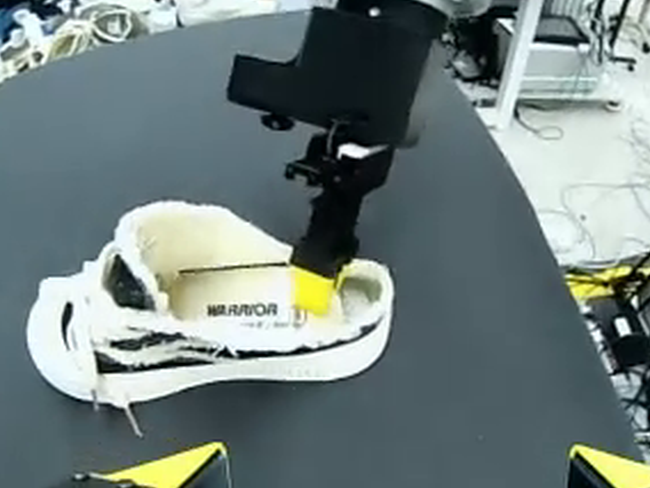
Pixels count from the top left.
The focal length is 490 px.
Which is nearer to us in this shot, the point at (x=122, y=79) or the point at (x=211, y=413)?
the point at (x=211, y=413)
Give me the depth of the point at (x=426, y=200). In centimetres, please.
40.8 centimeters
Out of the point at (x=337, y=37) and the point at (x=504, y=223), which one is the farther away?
the point at (x=504, y=223)
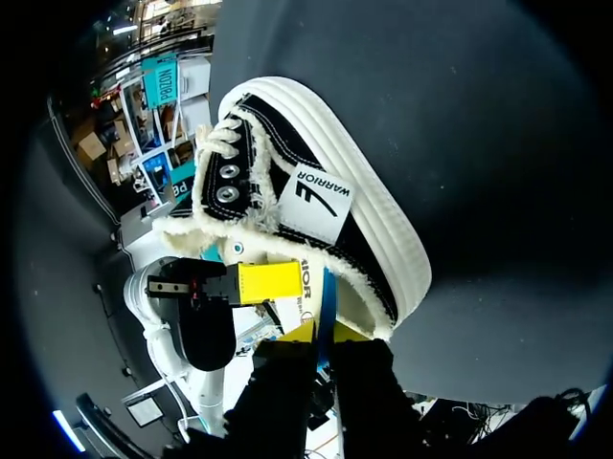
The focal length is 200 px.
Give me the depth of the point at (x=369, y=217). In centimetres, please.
10.5 centimeters
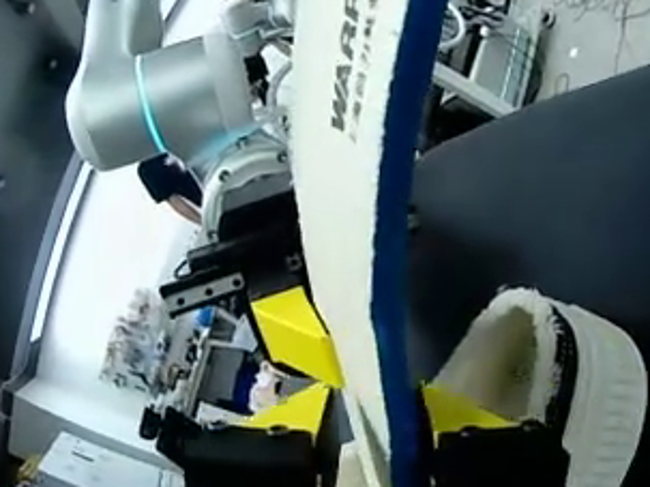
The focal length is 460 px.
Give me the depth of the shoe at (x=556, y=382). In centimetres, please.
13.0 centimeters
